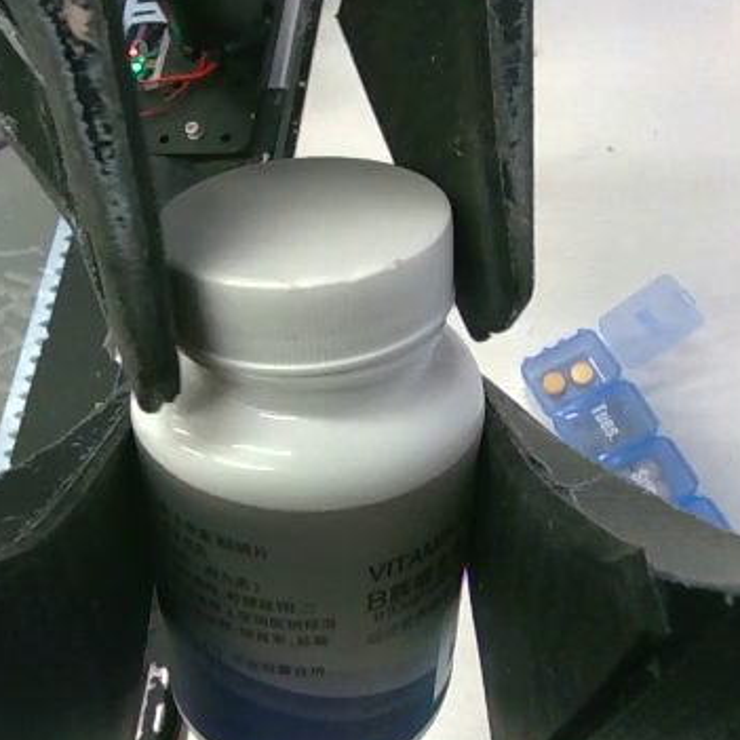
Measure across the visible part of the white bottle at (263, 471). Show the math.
Real size ≈ 4.2 cm
Opposite edges: (146, 471), (473, 471)
Size in the image = 473 - 146 = 327 px
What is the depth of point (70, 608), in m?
0.086
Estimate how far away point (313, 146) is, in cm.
47.8
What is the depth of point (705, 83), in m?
0.431
